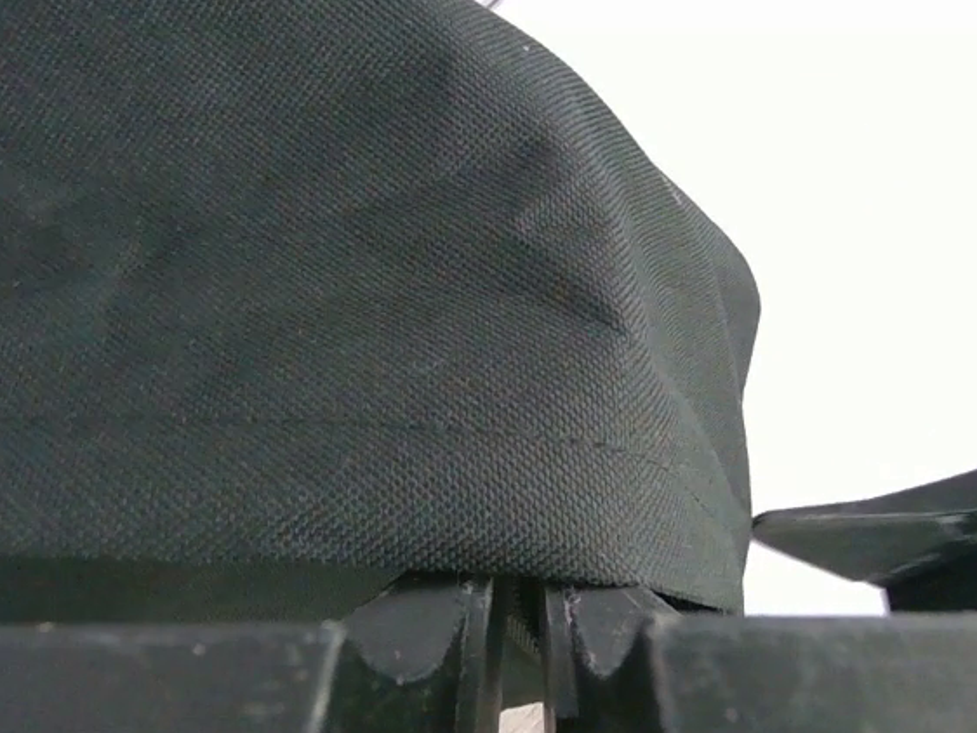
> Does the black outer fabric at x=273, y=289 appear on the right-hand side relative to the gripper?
no
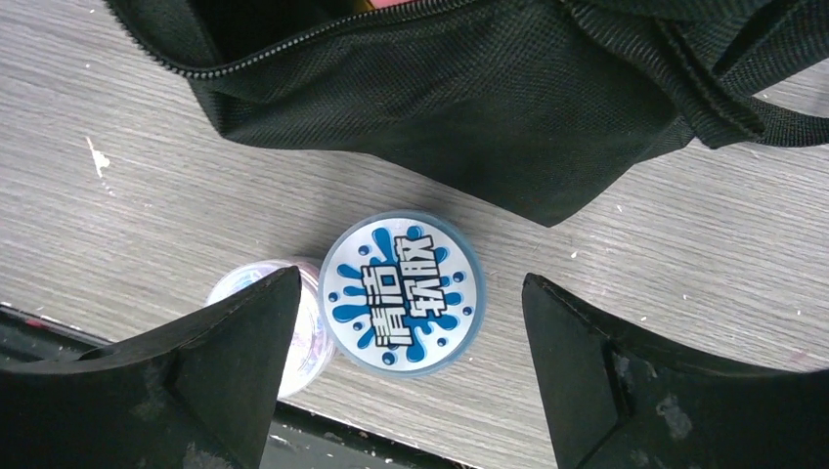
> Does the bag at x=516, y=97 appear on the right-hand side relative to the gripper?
yes
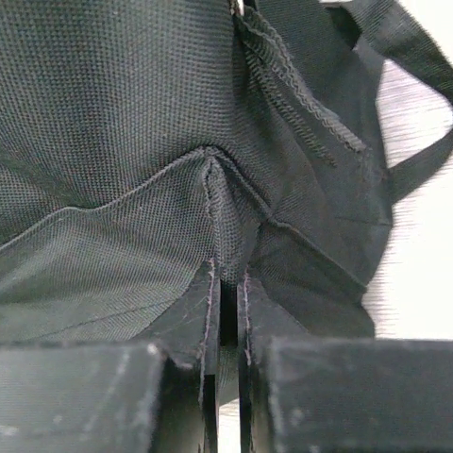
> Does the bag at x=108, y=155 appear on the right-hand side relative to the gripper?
no
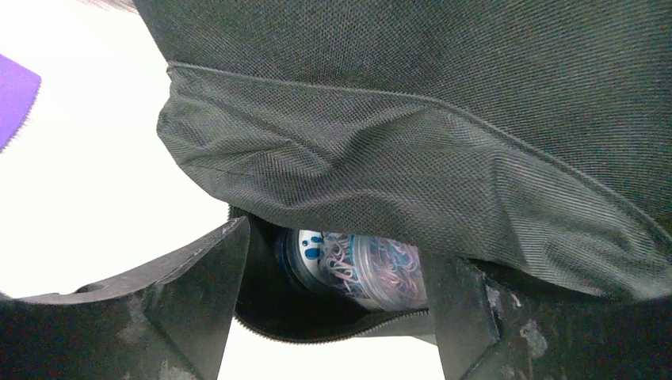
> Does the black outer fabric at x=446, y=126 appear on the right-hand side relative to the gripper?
yes
